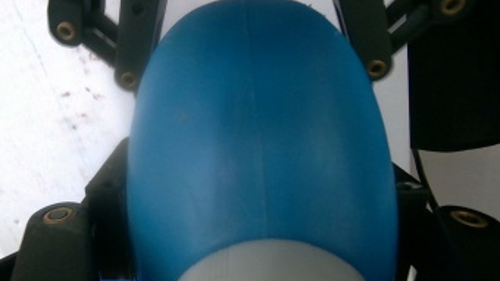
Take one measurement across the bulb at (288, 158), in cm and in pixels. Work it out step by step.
True size: about 5.9 cm
Edges: (128, 158), (390, 158)
Apparent size = 390 - 128 = 262 px
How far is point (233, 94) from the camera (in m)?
0.07
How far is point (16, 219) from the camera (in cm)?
35.8
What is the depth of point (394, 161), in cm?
27.4
